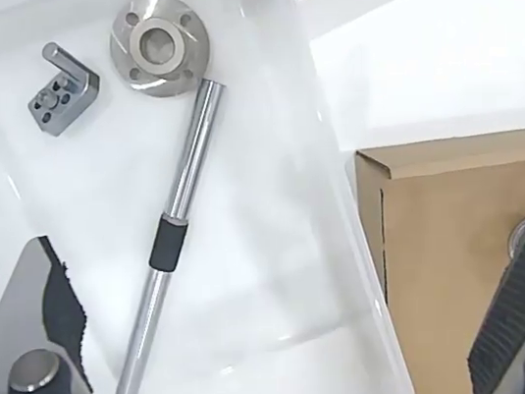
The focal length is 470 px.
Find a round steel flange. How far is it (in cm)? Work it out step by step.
Pixel: (160, 43)
Endpoints: (110, 45), (209, 45)
Span in the image = 209 - 110 = 99 px
Physical span ≈ 5.7 cm
Distance = focal length · physical span / span in the image = 470 · 5.7 / 99 = 27.1 cm
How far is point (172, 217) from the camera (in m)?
0.303
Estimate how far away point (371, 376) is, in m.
0.289
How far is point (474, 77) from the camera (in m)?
0.321
